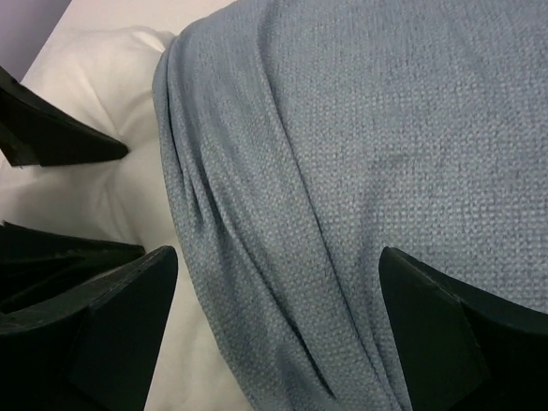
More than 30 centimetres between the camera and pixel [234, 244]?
No

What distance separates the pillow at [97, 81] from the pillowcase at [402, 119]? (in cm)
21.9 centimetres

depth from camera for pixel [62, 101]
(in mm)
275 millimetres

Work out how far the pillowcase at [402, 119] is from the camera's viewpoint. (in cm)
17.4 centimetres

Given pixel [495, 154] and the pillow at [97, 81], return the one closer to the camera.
Pixel [495, 154]

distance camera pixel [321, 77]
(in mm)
193 millimetres

